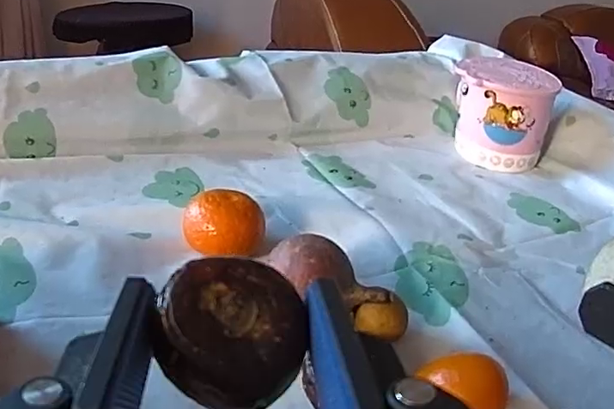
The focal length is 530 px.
<question>i need the depth for the dark brown round fruit located at (232, 330)
Answer in cm. A rough figure will do.</question>
<answer>10 centimeters</answer>
<question>I'm about to grab the dark brown round fruit located at (232, 330). How wide is it (cm)? A rough figure will do.</question>
<answer>3 centimeters</answer>
<question>The pink cartoon cup is how far from the camera (cm)? A rough figure will do.</question>
<answer>39 centimeters</answer>
